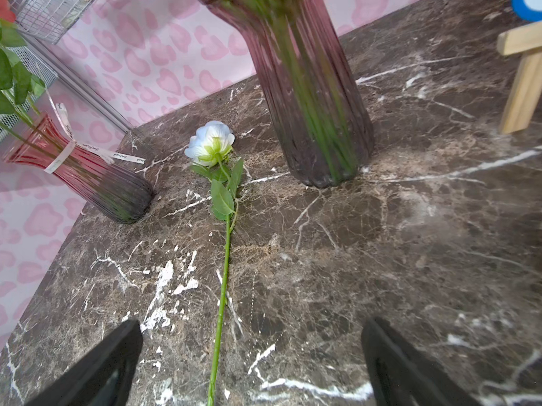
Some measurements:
Guess how far the surface at (x=481, y=290) is from the lens. A rough figure will do. Write numbers in words.

Eight inches

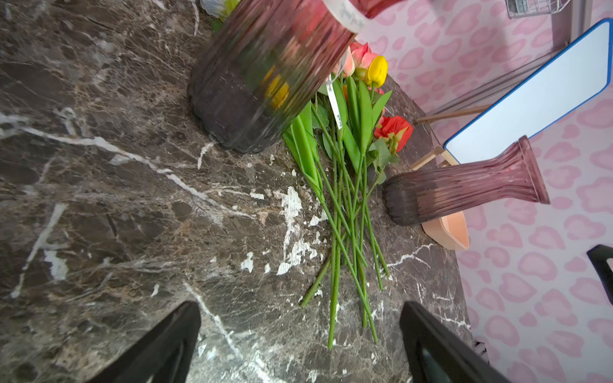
Guess how far the surface at (x=302, y=190) is from the lens. A rough figure will do. Write numbers in words.

Twelve inches

